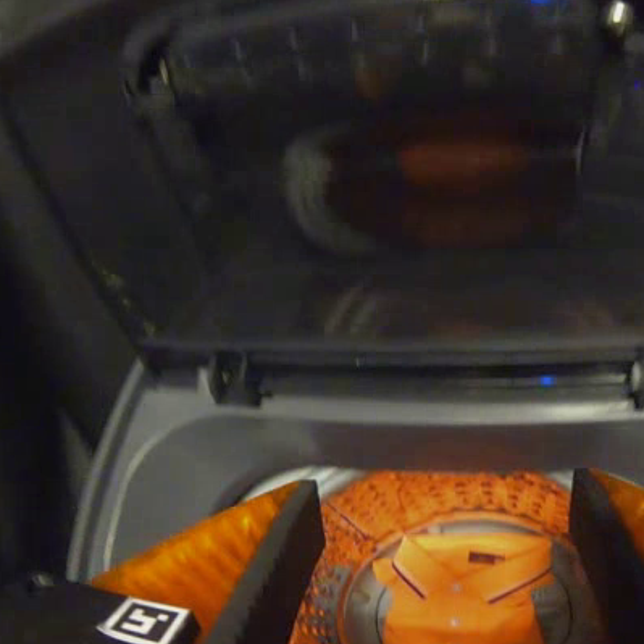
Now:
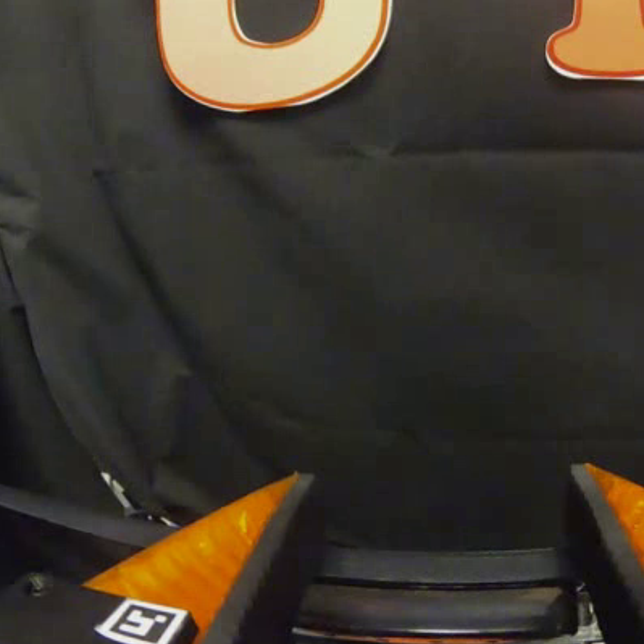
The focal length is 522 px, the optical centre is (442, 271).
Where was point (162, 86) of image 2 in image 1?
out of view
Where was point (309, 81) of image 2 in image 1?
out of view
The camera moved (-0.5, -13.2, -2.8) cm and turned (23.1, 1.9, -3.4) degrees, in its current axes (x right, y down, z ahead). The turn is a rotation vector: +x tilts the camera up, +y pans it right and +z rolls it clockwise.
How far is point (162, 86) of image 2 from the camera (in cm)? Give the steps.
In image 1: out of view, so can't triangulate
Depth by eye ≈ 49.0 cm
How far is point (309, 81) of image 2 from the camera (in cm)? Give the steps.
In image 1: out of view, so can't triangulate
Depth by eye ≈ 46.9 cm
